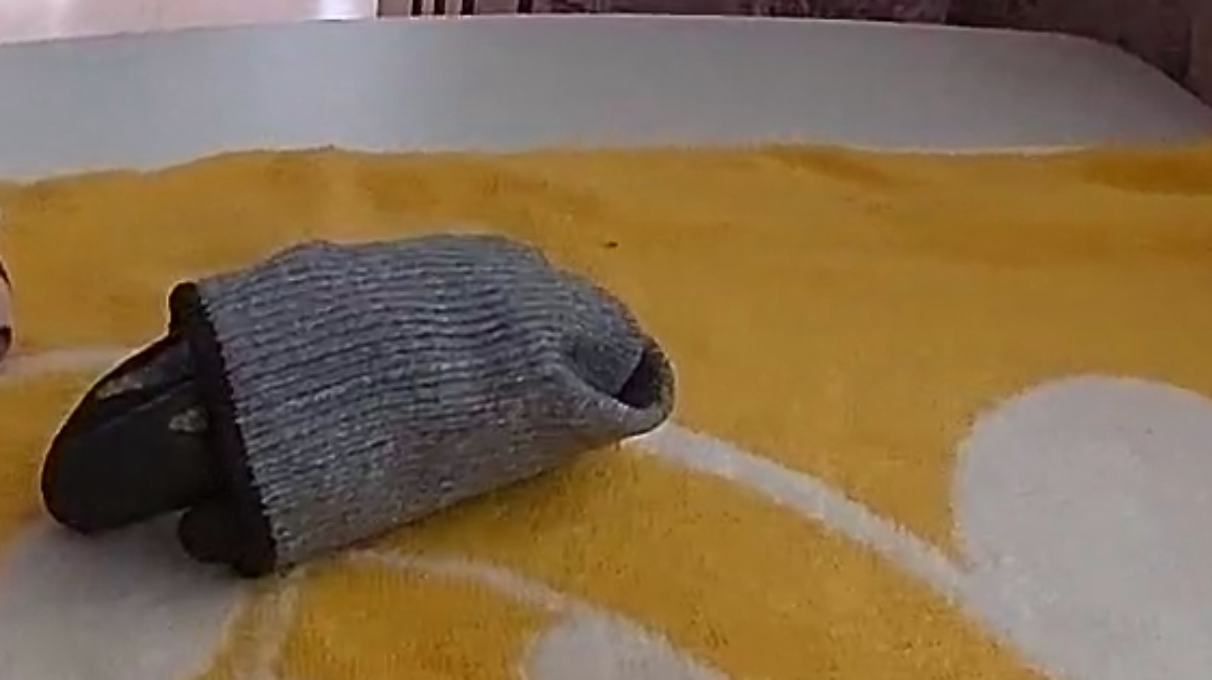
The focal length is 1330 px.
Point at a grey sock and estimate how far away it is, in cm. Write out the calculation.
Pixel: (407, 376)
Endpoints: (369, 243), (463, 499)
Apparent span = sqrt((463 - 369)**2 + (499 - 243)**2) = 273 px
Physical span ~ 5.3 cm
Depth = focal length * physical span / apparent span = 1330 * 5.3 / 273 = 25.8 cm
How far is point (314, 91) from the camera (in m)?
0.429
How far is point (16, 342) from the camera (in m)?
0.294
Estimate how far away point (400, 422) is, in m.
0.241
